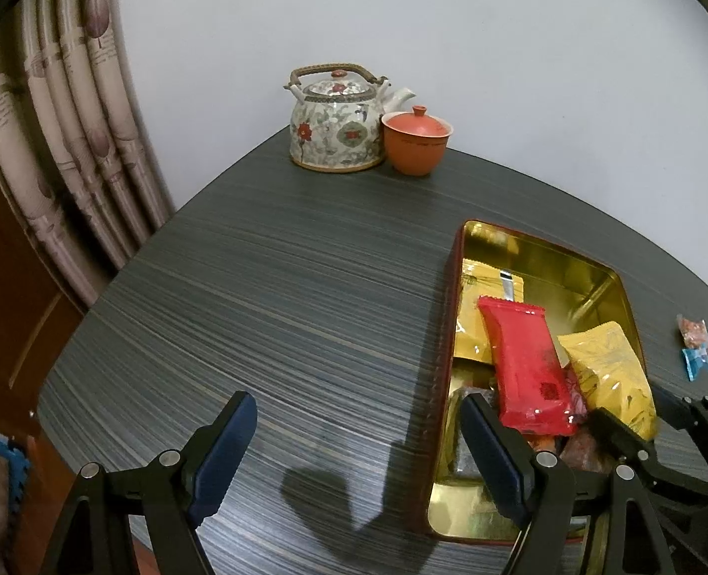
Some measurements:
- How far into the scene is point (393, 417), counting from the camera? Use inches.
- 7.3 in
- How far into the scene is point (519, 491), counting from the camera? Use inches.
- 2.2 in
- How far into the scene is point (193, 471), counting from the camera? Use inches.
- 2.4 in
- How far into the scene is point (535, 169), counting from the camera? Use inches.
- 15.9 in
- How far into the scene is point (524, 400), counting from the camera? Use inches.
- 6.0 in
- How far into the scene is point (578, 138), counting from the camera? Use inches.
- 13.1 in
